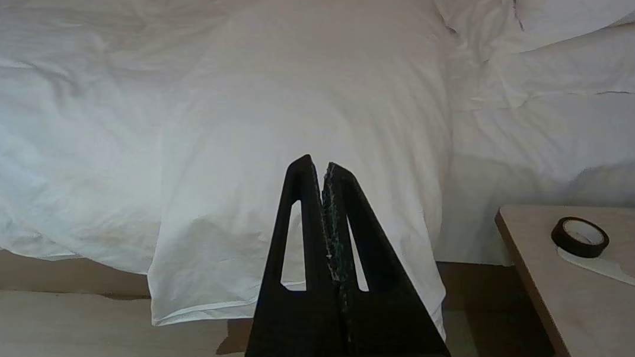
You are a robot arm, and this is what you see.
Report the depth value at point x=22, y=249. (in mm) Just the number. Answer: 588
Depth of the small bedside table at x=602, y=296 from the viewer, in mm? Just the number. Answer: 453
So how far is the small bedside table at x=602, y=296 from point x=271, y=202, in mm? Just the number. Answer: 398
